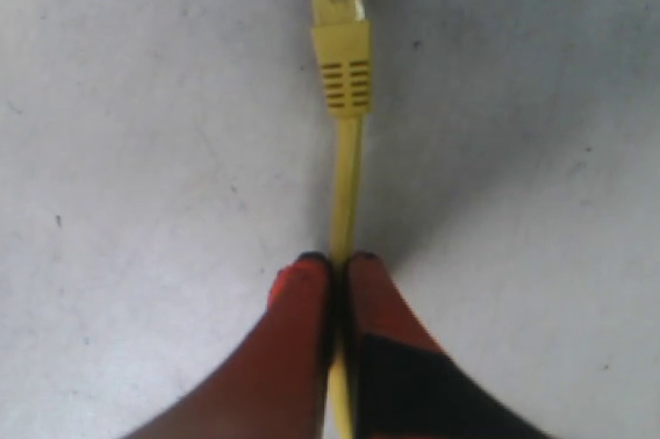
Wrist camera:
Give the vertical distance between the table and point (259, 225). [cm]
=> About 0.0 cm.
